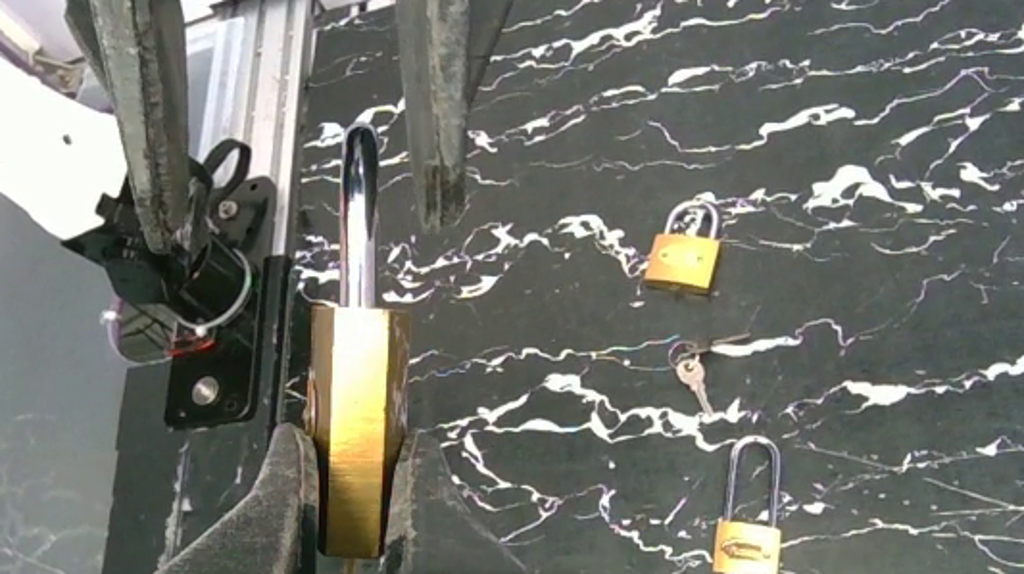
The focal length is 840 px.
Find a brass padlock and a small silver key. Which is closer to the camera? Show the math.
Brass padlock: at (360, 334), depth: about 13.1 cm
Small silver key: at (688, 369), depth: about 46.0 cm
Depths: 13.1 < 46.0
Closer: brass padlock
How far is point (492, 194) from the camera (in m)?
0.560
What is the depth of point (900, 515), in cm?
39.4
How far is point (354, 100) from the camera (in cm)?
64.8
